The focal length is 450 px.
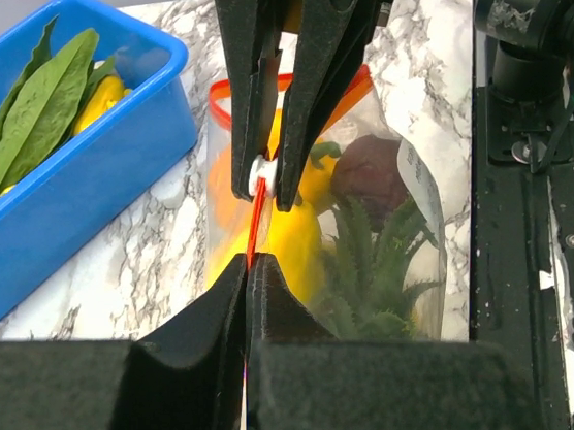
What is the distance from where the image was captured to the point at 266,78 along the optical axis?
0.495 feet

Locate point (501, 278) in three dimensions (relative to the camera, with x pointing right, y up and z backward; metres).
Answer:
(0.178, -0.053, -0.377)

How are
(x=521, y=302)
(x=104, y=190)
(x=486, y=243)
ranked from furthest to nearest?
1. (x=104, y=190)
2. (x=486, y=243)
3. (x=521, y=302)

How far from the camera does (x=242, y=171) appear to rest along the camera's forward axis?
162 millimetres

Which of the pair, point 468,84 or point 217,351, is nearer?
point 217,351

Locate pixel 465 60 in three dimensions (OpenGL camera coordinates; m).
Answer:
(0.208, 0.181, -0.524)

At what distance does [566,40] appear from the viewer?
0.366m

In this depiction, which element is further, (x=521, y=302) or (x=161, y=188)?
(x=161, y=188)

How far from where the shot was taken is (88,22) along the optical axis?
0.582m

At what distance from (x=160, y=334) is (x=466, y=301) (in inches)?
13.38

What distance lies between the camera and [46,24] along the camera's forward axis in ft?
1.806

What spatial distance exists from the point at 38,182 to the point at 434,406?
43.5 cm

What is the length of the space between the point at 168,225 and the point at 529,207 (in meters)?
0.359

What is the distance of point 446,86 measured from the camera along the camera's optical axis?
508mm

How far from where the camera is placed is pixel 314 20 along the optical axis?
5.25 inches

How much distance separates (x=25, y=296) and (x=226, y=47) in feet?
1.484

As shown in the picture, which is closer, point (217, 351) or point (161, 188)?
point (217, 351)

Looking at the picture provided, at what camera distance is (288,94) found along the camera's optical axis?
0.149m

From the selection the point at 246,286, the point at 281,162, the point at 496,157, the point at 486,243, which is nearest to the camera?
the point at 246,286

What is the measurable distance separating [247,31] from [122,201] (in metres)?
0.408

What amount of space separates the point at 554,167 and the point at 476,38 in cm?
20.8

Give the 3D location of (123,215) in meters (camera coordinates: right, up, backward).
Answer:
(-0.191, 0.000, -0.516)

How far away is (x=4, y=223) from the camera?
1.316 feet
